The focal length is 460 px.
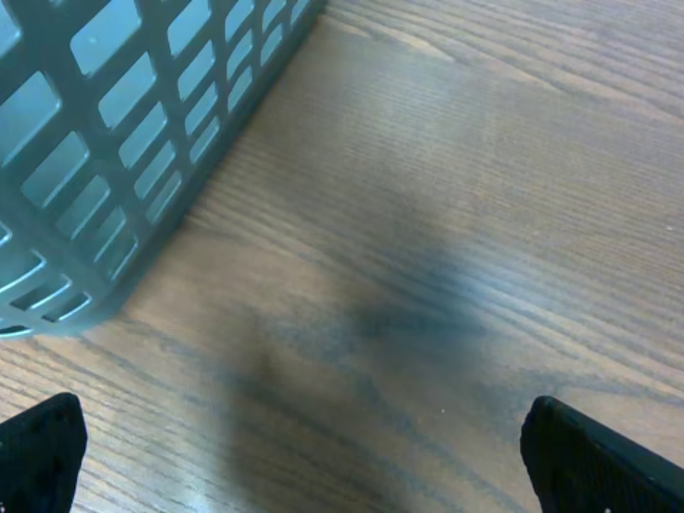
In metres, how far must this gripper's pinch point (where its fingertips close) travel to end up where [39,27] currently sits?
0.104

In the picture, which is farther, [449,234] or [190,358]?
[449,234]

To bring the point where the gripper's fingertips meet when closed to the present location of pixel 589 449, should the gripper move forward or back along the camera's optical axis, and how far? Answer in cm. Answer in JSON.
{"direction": "back", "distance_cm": 1.7}

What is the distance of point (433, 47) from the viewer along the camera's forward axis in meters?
0.321

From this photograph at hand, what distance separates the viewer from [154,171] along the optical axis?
0.596ft

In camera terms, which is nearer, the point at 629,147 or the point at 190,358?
the point at 190,358

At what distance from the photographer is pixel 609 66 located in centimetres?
33.0

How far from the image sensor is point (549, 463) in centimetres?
8.9

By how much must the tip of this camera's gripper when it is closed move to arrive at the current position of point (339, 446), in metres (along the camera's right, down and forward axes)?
(0.008, 0.053, 0.116)

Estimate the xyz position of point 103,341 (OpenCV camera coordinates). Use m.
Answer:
(-0.117, 0.042, 0.216)

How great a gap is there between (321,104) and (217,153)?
8.3 cm

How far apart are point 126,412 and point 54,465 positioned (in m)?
0.132

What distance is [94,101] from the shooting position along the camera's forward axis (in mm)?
125

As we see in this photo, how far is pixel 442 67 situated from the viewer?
31.4 cm

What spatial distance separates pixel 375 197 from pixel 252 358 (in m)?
0.113

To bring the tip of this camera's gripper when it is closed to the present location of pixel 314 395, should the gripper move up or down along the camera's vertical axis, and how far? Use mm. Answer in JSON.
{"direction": "down", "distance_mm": 32}

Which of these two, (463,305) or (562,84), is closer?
(463,305)

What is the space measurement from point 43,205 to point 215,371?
4.59 inches

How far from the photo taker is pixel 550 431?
8.9 cm

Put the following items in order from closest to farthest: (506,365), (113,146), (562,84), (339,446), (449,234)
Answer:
(113,146) → (339,446) → (506,365) → (449,234) → (562,84)

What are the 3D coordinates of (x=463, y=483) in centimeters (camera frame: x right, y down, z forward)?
(5.4, 10.2, 21.1)

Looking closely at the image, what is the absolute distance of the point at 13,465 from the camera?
0.237ft

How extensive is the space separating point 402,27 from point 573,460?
1.028 feet

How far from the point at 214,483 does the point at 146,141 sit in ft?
0.484

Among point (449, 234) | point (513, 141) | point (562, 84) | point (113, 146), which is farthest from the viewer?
point (562, 84)

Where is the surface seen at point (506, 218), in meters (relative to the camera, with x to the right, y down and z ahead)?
(0.092, -0.021, 0.271)

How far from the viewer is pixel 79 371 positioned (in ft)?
0.687
